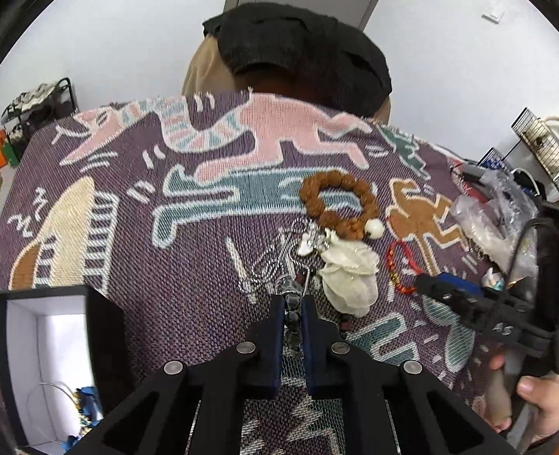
Depth-wise, of the spot at pixel [395, 231] and the spot at pixel [332, 93], the nearer is the spot at pixel [395, 231].
Comparing the spot at pixel [216, 139] with the spot at pixel [177, 222], the object at greater depth is the spot at pixel [216, 139].
The camera is separated from the spot at pixel [270, 259] by 19.9 centimetres.
The depth of the spot at pixel [358, 67] is 44.9 centimetres.
Seen from the camera, the spot at pixel [158, 258] lies at a depth of 17.5 centimetres.
As the crow flies, the spot at pixel [158, 258] to the spot at pixel [358, 67] is 57.2 centimetres.
